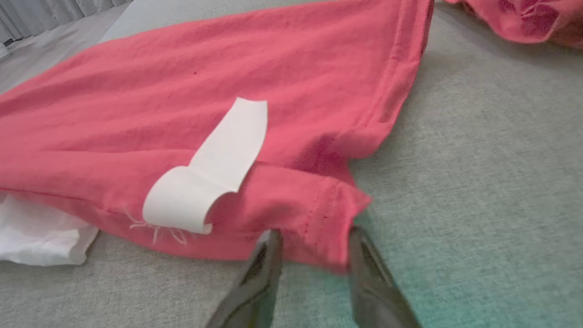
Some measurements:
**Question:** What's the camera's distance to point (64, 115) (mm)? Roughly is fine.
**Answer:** I'd estimate 196 mm.

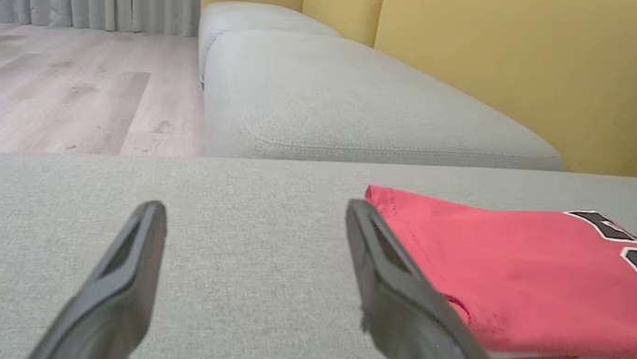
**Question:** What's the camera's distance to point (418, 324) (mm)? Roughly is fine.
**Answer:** I'd estimate 77 mm.

